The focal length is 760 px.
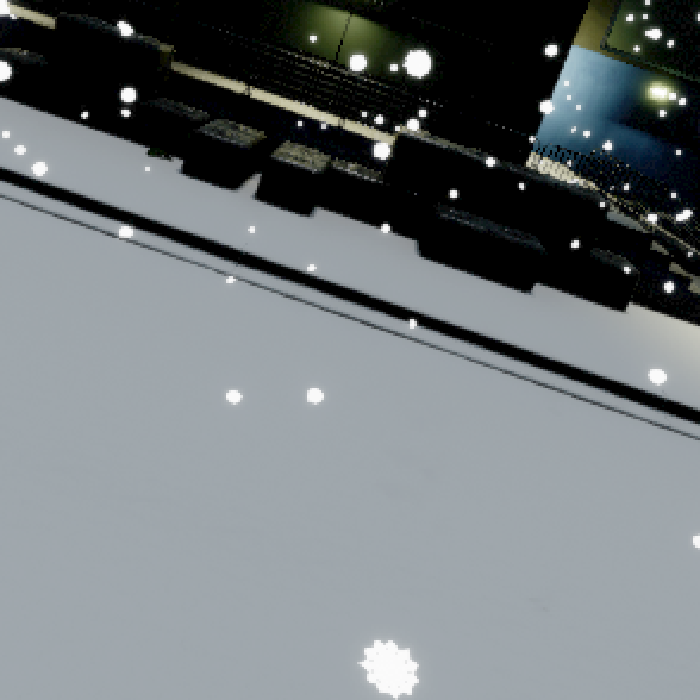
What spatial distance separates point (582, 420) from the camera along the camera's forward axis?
960 cm

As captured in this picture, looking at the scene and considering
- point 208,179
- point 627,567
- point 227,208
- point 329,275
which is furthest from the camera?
point 208,179

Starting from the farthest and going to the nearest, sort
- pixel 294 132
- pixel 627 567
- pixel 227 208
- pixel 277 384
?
pixel 294 132, pixel 227 208, pixel 277 384, pixel 627 567

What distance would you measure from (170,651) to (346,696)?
102cm

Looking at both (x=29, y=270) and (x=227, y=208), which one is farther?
(x=227, y=208)

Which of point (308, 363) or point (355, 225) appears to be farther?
point (355, 225)

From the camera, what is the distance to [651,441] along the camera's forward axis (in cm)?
974

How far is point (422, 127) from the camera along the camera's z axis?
15.6 metres

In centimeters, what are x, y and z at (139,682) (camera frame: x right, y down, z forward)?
(-109, 164, 435)

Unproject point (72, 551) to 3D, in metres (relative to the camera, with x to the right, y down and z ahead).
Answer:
(-1.69, 1.16, 4.95)

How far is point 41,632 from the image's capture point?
4.39 meters

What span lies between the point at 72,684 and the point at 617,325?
11.0 m

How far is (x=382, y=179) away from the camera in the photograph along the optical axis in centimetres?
1366

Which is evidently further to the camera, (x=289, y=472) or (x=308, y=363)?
(x=308, y=363)

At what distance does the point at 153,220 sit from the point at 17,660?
266 inches

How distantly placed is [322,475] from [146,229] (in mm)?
5024

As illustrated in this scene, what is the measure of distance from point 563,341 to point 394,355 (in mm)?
3160

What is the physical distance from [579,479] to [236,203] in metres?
6.78

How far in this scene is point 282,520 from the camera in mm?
5920

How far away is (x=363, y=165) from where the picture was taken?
1431cm

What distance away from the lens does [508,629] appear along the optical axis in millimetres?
5754

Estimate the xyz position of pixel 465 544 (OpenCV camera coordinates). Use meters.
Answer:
(0.91, 1.44, 6.46)

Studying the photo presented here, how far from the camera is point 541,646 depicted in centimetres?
573
